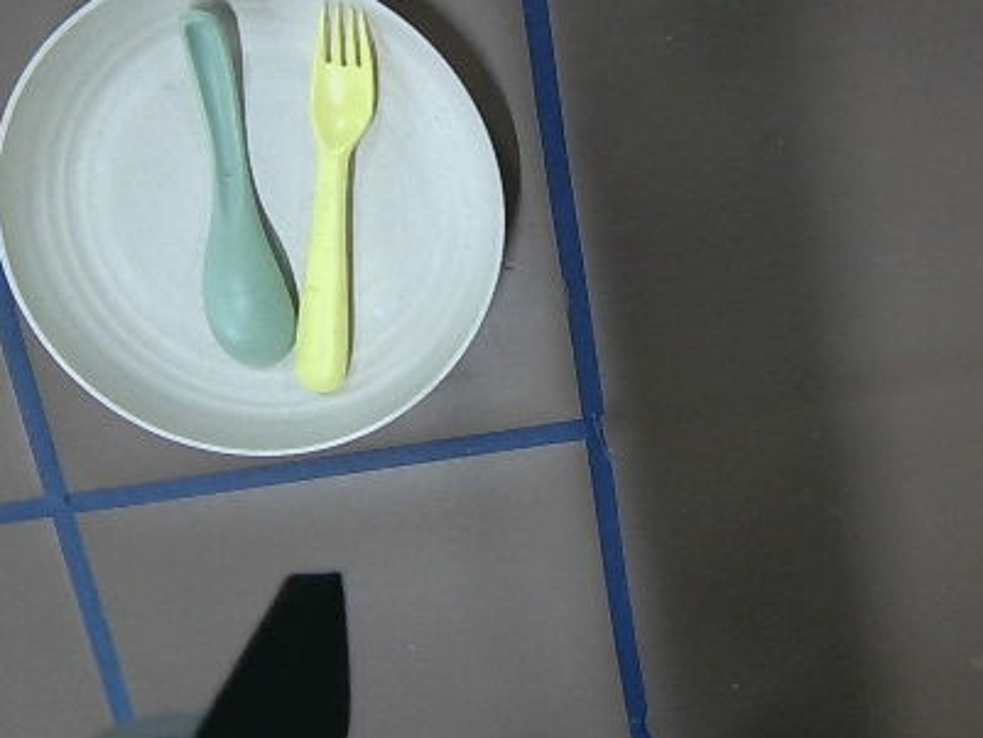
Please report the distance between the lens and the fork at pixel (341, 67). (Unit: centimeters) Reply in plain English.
From the viewpoint of this photo, the fork at pixel (341, 67) is 44.2 centimeters away.

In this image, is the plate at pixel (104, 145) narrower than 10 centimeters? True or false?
false

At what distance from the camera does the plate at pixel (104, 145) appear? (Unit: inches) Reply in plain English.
In camera coordinates, the plate at pixel (104, 145) has a depth of 17.9 inches.

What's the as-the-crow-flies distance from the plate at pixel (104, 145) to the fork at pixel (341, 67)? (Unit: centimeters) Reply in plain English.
A straight line from the plate at pixel (104, 145) to the fork at pixel (341, 67) would be 10.3 centimeters long.

